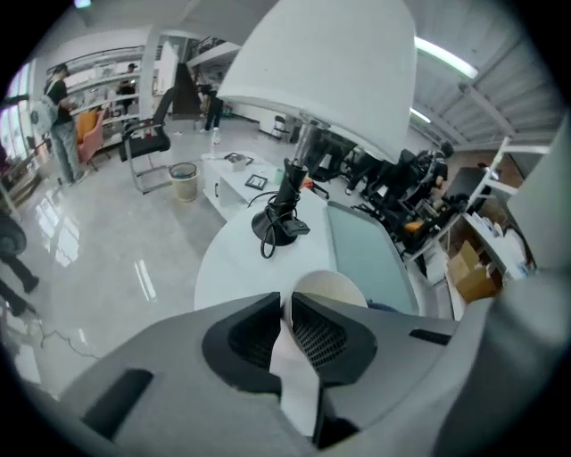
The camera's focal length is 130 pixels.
Need to know if the point at <343, 227> is further from the camera than the point at <293, 139>. (Y/N)
Answer:
N.
Need to know if the point at <245, 283> is further from the camera than the point at <322, 176>. (Y/N)
Answer:
N.
Need to know if the point at <269, 300> is further from the camera than the point at <272, 275>. (Y/N)
Answer:
N.
What depth would a depth sensor at the camera report for the point at <227, 171>, in m?
Answer:
0.821 meters.
